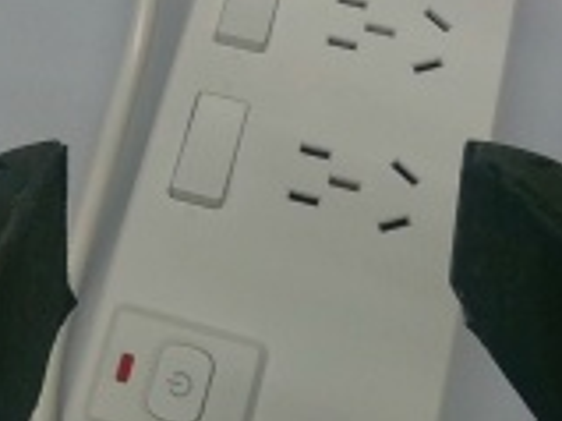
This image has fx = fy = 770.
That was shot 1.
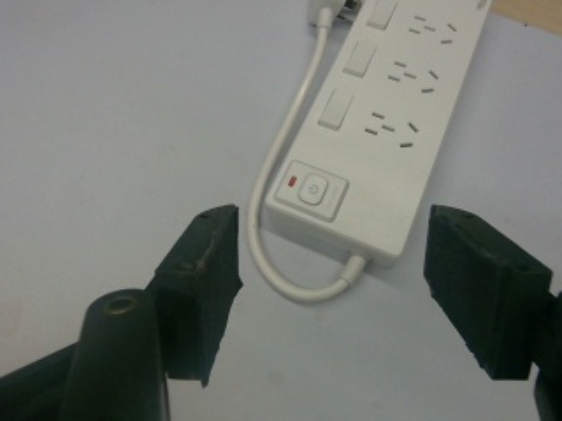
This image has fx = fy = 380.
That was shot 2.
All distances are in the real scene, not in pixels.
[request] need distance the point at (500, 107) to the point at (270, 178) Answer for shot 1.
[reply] Roughly 3 inches.
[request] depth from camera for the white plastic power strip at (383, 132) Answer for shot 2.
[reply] Roughly 9 inches.
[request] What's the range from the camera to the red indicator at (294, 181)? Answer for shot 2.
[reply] Roughly 9 inches.
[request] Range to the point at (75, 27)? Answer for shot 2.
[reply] Roughly 12 inches.
